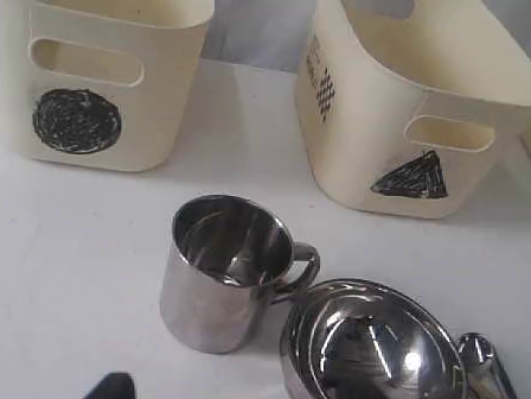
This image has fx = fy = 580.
How wide is the steel mug at (235, 252) where the fingers would close on it?
Answer:
4.2 inches.
The steel bowl at (353, 329) — depth?
Answer:
15.8 inches.
depth from camera for the steel mug at (235, 252)
Answer:
16.4 inches.
